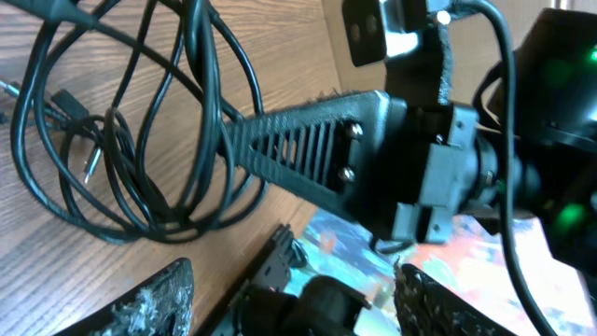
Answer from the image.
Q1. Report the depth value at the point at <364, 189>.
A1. About 0.148 m.

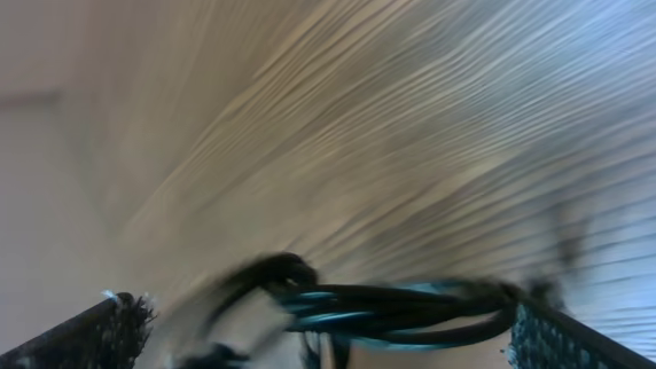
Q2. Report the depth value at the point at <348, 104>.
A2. About 0.294 m.

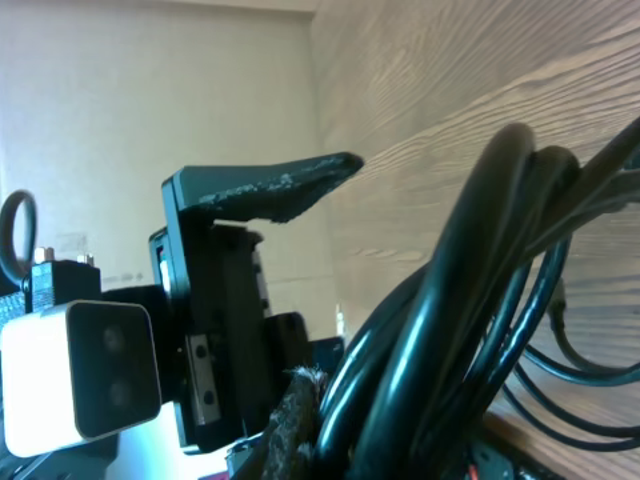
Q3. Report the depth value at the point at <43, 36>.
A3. About 0.916 m.

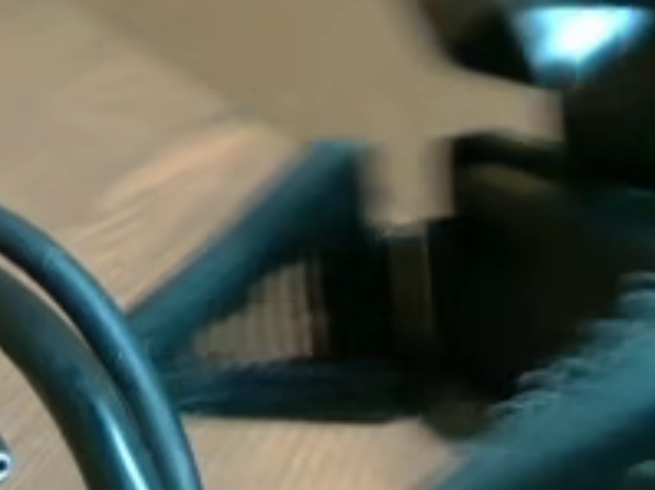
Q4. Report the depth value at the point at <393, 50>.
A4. About 0.875 m.

